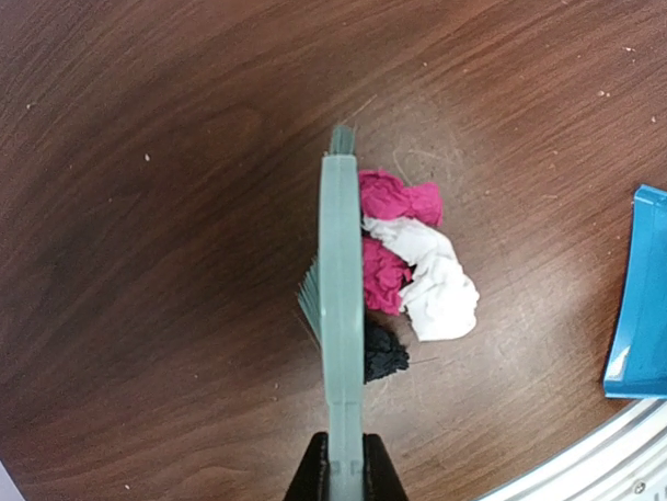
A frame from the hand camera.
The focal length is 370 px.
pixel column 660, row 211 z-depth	16.5 cm
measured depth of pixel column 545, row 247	17.7 cm
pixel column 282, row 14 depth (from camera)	19.0 cm
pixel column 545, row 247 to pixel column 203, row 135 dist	20.2 cm
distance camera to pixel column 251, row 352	19.9 cm
